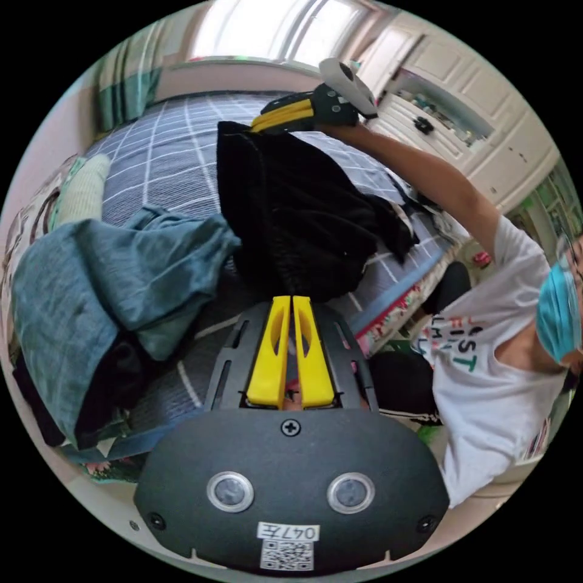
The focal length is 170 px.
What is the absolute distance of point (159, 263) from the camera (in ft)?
0.63

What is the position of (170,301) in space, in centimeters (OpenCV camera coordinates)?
(-16.5, 0.8, 19.3)

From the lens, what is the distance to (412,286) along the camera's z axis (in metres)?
0.49

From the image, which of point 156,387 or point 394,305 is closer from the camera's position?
point 156,387

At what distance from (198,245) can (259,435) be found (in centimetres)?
21.1

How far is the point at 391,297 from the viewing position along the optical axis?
42.7cm

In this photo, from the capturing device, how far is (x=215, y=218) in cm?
19.2

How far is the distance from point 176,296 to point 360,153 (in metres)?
1.19

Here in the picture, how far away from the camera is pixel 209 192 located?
1.230 feet

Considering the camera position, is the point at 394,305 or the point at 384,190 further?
the point at 384,190

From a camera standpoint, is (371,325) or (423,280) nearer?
(371,325)

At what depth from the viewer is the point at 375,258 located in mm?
463

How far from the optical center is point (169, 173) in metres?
0.36

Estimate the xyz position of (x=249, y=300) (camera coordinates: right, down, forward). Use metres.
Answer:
(-0.083, 0.009, 0.306)

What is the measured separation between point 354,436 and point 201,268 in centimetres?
20.5

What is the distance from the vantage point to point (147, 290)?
0.608 ft

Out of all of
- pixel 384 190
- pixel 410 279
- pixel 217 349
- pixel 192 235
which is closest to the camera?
pixel 192 235

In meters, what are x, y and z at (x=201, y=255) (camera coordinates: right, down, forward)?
(-0.112, -0.049, 0.184)

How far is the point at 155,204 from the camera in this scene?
0.32m

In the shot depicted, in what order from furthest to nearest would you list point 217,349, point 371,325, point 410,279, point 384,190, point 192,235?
point 384,190
point 410,279
point 371,325
point 217,349
point 192,235

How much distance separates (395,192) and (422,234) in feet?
0.95

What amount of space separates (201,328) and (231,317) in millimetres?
57

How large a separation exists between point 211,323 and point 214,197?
32.8 centimetres
